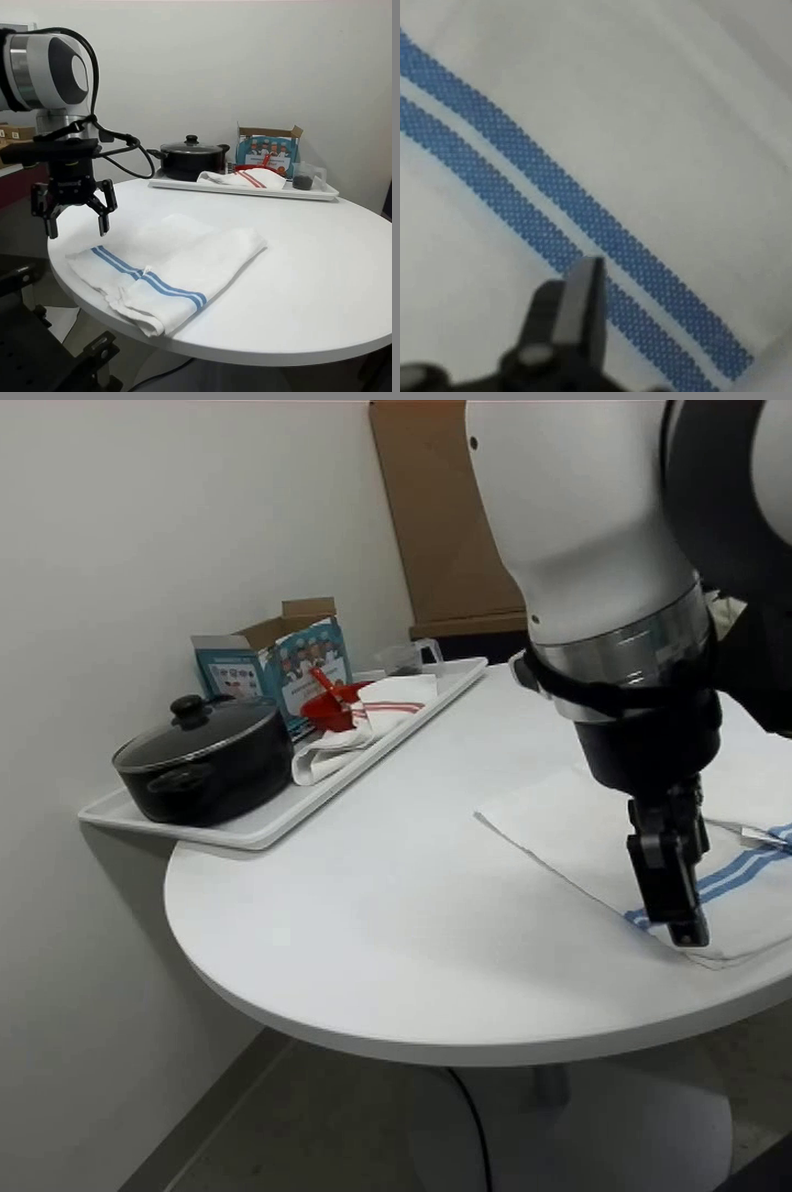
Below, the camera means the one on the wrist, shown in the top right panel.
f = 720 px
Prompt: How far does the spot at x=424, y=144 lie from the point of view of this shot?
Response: Around 8.7 inches.

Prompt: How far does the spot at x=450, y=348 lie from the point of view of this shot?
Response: Around 9.1 inches.

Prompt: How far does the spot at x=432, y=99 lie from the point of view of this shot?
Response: Around 8.6 inches.

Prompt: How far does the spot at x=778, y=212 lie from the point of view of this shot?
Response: Around 8.1 inches.

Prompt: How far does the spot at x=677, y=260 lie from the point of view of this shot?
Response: Around 8.4 inches.

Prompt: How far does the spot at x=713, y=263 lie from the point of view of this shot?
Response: Around 8.3 inches.

